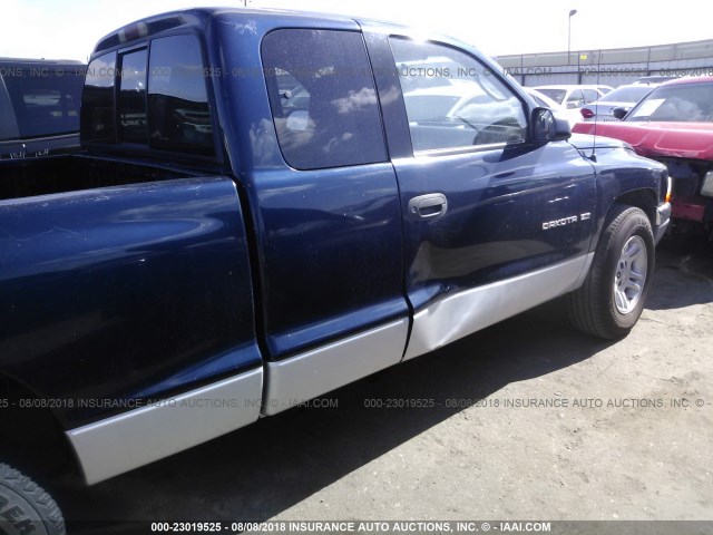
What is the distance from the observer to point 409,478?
2.69m

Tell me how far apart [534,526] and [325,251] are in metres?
1.42

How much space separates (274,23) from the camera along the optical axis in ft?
7.52

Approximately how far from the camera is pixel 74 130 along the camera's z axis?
225 inches

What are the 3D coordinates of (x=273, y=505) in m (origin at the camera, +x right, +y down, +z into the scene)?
(-0.35, 1.02, 2.53)

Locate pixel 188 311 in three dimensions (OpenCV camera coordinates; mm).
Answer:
(-554, 145, 1955)

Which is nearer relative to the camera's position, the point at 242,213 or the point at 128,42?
the point at 242,213

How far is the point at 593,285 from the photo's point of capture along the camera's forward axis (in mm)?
3773

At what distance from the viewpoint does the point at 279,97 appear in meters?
2.26

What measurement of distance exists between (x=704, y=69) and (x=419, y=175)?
79.9 ft

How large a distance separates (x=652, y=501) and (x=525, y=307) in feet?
3.81

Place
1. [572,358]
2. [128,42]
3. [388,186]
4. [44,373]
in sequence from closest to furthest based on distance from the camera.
[44,373] → [388,186] → [128,42] → [572,358]

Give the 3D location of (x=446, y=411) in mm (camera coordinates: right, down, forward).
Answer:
(491, 790, 3238)

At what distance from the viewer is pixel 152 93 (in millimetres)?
2719

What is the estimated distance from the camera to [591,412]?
10.6 ft

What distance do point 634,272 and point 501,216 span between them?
5.62 ft

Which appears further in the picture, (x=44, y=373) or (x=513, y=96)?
(x=513, y=96)

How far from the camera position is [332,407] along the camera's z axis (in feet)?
10.8

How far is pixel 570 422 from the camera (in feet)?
10.3

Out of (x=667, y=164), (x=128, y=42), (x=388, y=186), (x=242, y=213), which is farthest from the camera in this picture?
(x=667, y=164)

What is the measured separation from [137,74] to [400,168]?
1.40m

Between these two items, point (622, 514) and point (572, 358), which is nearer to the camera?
point (622, 514)

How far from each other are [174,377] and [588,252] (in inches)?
104
